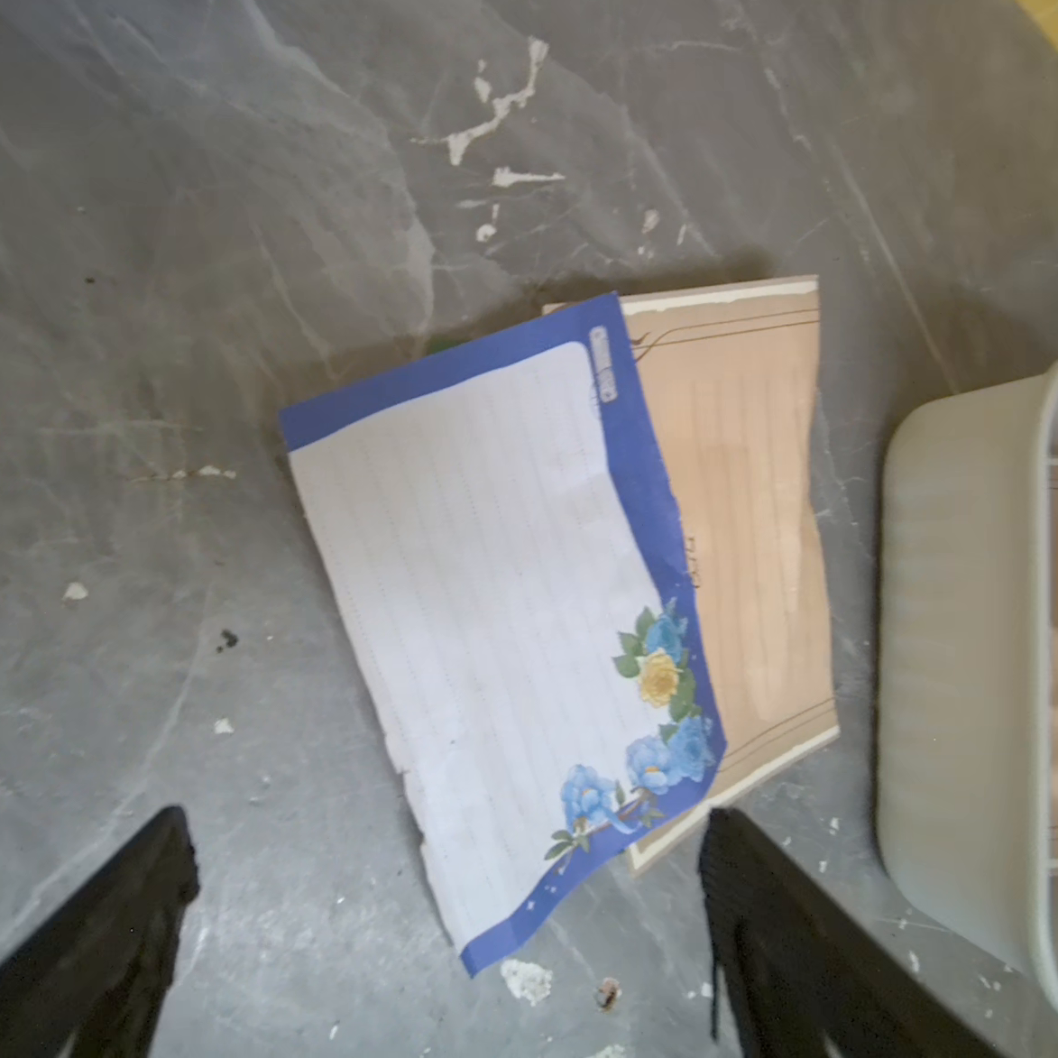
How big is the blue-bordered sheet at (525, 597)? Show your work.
True size ~ 16.7 cm
Endpoints: (443, 352), (612, 855)
Size in pixels = sqrt((612 - 443)**2 + (855 - 352)**2) = 531 px
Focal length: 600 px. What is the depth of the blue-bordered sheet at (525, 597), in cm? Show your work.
Depth = focal length * true size / size in pixels = 600 * 16.7 / 531 = 18.9 cm
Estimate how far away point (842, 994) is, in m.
0.06
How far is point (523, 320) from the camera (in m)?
0.20
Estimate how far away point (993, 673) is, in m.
0.23
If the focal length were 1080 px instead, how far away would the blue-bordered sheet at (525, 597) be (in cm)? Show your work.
Depth = focal length * true size / size in pixels = 1080 * 16.7 / 531 = 34.0 cm
